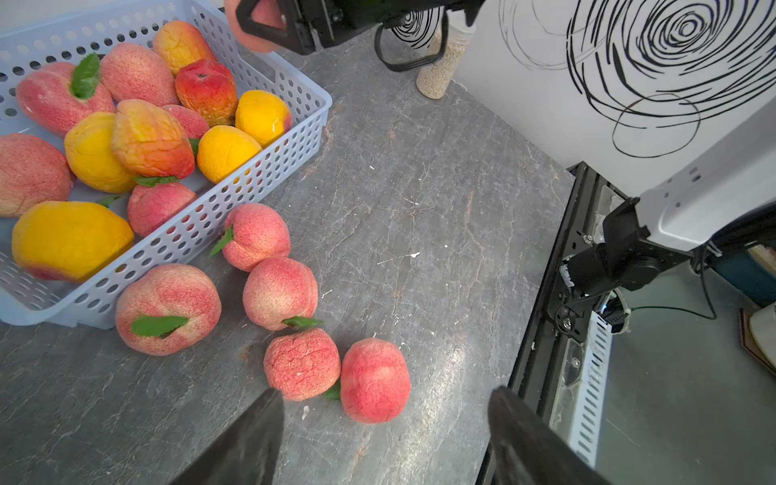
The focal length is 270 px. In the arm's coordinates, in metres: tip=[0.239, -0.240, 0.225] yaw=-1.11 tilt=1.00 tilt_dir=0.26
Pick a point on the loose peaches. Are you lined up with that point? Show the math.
Loose peaches: at (279, 292)
Going straight down, the gripper lands at: (323, 402)
Error right in the image ≈ -0.056 m
Error up in the image ≈ 0.081 m
Image right, in the arm's axes = (cos(yaw), sin(yaw)) = (cos(-1.11), sin(-1.11)) = (0.445, -0.896)
Image up, in the arm's axes = (-sin(yaw), cos(yaw)) = (0.896, 0.445)
Move = error right · image right + error up · image up = -0.056 · (0.445, -0.896) + 0.081 · (0.896, 0.445) = (0.048, 0.086) m
Target = tip + move = (0.239, -0.240) + (0.048, 0.086) = (0.287, -0.154) m
Length of the move = √(0.048² + 0.086²) = 0.098 m
Lined up (within 0.02 m)? 0.098 ≥ 0.02, so no
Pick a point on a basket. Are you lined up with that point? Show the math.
Basket: at (260, 171)
Going straight down, the gripper lands at: (323, 402)
Error right in the image ≈ -0.100 m
Error up in the image ≈ 0.217 m
Image right, in the arm's axes = (cos(yaw), sin(yaw)) = (cos(-1.11), sin(-1.11)) = (0.445, -0.896)
Image up, in the arm's axes = (-sin(yaw), cos(yaw)) = (0.896, 0.445)
Move = error right · image right + error up · image up = -0.100 · (0.445, -0.896) + 0.217 · (0.896, 0.445) = (0.150, 0.186) m
Target = tip + move = (0.239, -0.240) + (0.150, 0.186) = (0.389, -0.054) m
Length of the move = √(0.150² + 0.186²) = 0.239 m
Lined up (within 0.02 m)? 0.239 ≥ 0.02, so no
